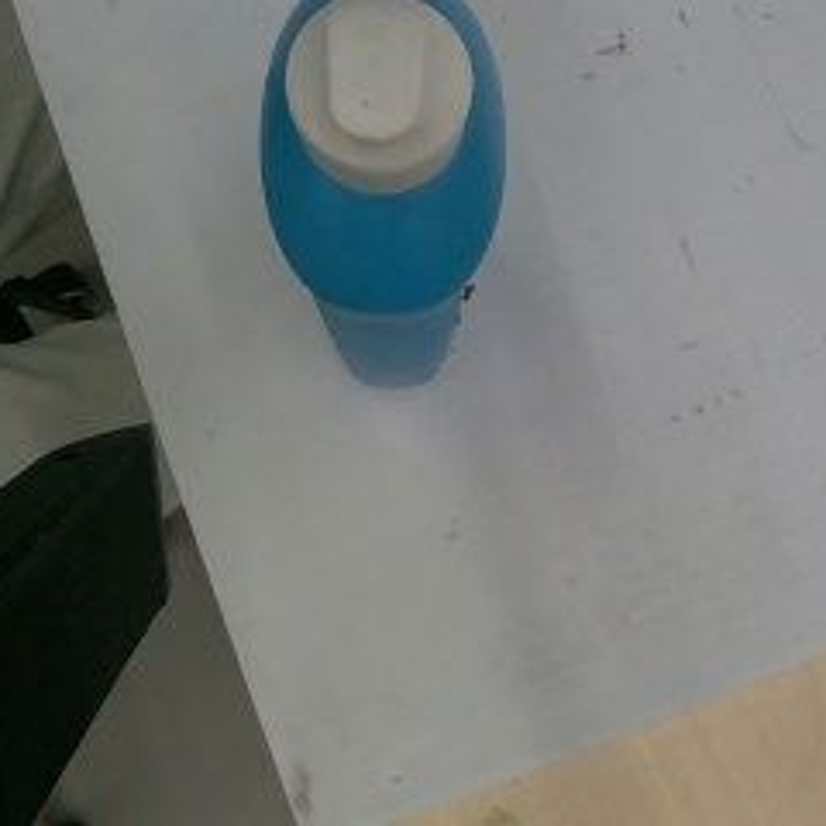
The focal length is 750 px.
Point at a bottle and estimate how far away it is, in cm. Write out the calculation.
Pixel: (387, 221)
Endpoints: (266, 194), (500, 194)
Size in the image = 500 − 266 = 234 px
Actual size ≈ 4.8 cm
Distance from the camera = focal length × actual size / size in the image = 750 × 4.8 / 234 = 15.4 cm
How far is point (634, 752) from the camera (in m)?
0.317
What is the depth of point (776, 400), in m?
0.321
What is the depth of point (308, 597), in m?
0.309
